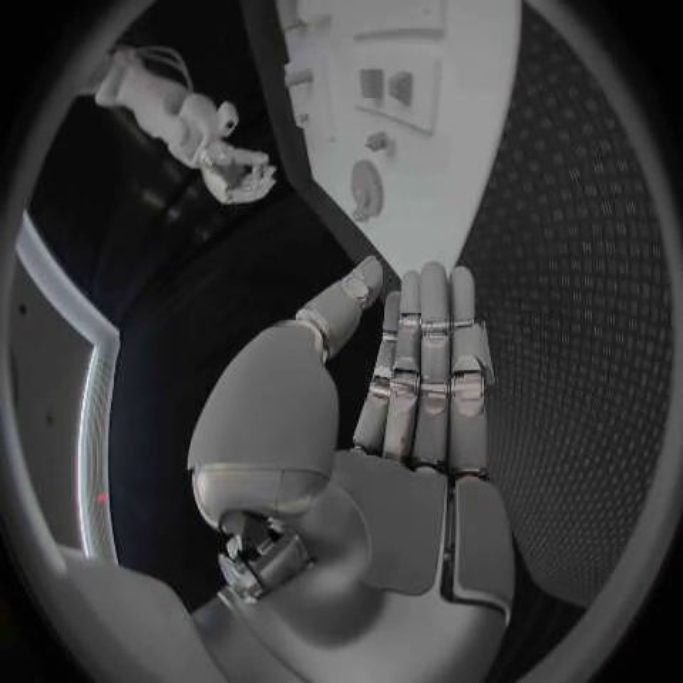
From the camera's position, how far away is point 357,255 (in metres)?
0.383
